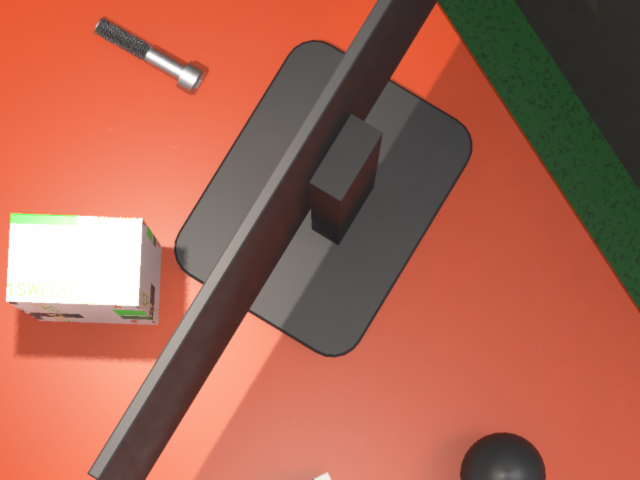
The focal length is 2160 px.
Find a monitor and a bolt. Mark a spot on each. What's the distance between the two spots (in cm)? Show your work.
Monitor: pixel (329, 245), depth ≈ 172.8 cm
Bolt: pixel (153, 56), depth ≈ 173.6 cm
Offset in the image plane ≈ 20.8 cm
Depth offset = 173.6 - 172.8 = 0.8 cm
Total distance = sqrt(offset in the image plane^2 + depth offset^2) = sqrt(20.8^2 + 0.8^2) = 20.8 cm
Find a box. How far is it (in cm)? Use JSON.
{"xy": [84, 269], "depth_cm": 155.0}
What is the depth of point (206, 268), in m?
1.73
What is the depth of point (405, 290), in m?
1.73
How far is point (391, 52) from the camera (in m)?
1.51
